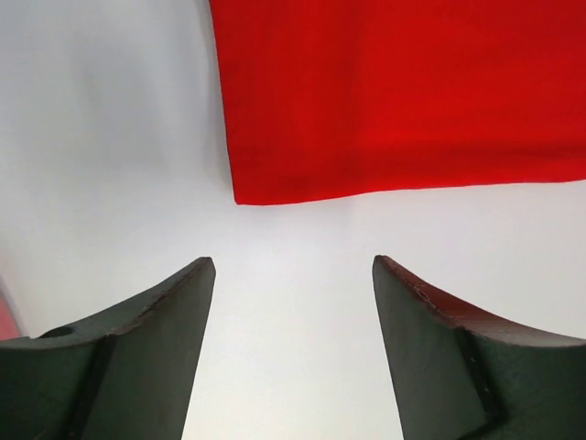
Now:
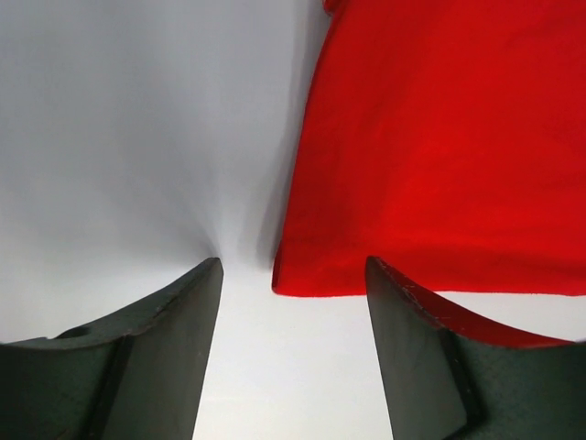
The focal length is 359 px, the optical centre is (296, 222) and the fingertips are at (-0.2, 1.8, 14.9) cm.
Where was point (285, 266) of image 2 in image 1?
[242, 181]
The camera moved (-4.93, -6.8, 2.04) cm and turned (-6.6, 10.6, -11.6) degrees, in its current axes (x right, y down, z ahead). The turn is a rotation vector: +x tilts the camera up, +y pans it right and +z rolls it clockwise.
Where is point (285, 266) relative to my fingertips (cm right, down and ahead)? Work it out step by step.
Match in image 1: (242, 181)
Lens distortion: small
Corrected for the turn = (242, 181) rotated by (6.6, -10.6, 11.6) degrees = (184, 118)
Disparity in y = 118 − 266 = -148 px
Pixels from centre = 118 − 222 = -104 px
Depth = (focal length × move down − pixels from centre × move ahead) ÷ disparity = (359 × (-6.8) − (-104) × 2.04) ÷ (-148) = (-2441.2 − (-212.16)) ÷ (-148) = -2229.04 ÷ (-148) = 15.1 cm
Right of the camera = (x − centre x) × depth ÷ focal length = (285 − 296) × 15.1 ÷ 359 = -0.5 cm
Down from the camera = (y − centre y) × depth ÷ focal length = (266 − 222) × 15.1 ÷ 359 = 1.9 cm
From the fingertips = (right, down, depth) − fingertips = (-0.5, 1.9, 15.1) − (-0.2, 1.8, 14.9) = (-0.3, 0.1, 0.2) cm
Would closing now pinch that exact spot? yes
